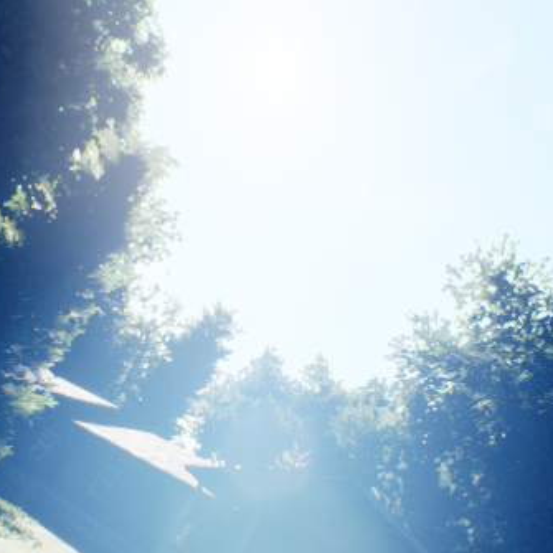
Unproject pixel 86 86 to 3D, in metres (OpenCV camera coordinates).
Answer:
(-15.65, -15.00, 46.71)

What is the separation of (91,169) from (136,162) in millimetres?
1640

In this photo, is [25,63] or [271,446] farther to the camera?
[271,446]

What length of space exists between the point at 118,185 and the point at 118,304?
127ft

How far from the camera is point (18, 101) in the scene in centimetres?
3320

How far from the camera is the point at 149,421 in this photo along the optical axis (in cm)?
4877

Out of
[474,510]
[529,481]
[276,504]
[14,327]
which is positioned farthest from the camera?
[529,481]

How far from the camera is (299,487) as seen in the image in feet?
56.2

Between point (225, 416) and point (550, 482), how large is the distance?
44.9m

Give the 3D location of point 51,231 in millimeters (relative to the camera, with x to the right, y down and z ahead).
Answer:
(-7131, -1250, 17171)

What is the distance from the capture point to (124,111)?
48.6 m

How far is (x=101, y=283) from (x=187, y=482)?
9669 mm

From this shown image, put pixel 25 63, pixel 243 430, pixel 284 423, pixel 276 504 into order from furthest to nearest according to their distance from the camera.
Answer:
pixel 243 430 → pixel 284 423 → pixel 25 63 → pixel 276 504

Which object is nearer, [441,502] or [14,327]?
[14,327]

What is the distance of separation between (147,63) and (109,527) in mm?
37175

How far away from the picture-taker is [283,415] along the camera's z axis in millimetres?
64132

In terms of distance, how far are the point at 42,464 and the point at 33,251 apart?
15619 mm

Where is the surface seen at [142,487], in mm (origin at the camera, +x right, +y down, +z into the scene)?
(-6447, 10255, 23960)

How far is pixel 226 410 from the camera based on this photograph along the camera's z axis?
6862 centimetres

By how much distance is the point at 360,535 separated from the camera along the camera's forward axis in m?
15.6

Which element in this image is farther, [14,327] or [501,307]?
[501,307]

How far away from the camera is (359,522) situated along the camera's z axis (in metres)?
15.9

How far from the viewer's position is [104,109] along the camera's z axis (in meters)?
48.1
